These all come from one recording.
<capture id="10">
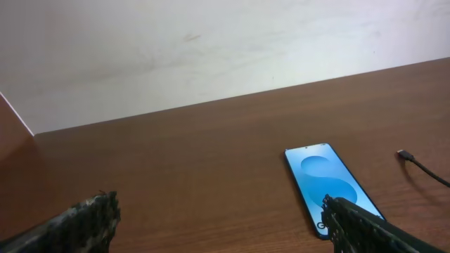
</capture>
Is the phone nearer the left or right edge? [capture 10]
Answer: right
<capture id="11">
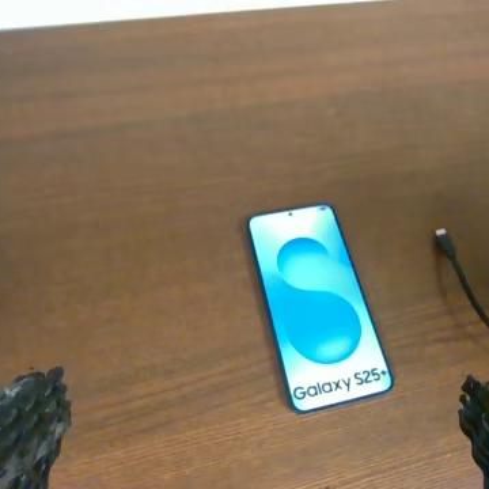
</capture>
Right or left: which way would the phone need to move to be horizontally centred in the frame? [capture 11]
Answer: left
